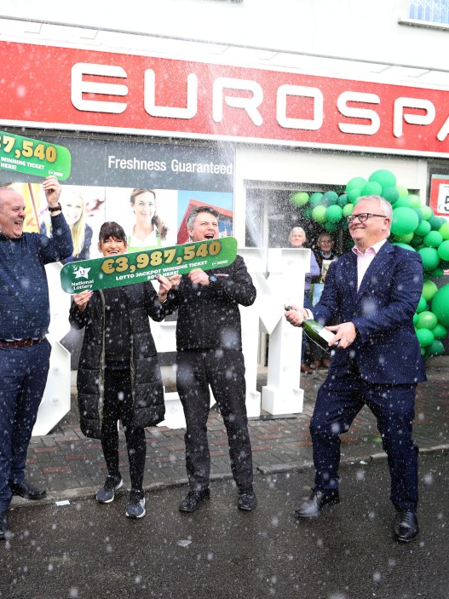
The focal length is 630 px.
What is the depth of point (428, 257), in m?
7.816
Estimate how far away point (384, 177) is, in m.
7.969
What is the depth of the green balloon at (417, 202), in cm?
798.8
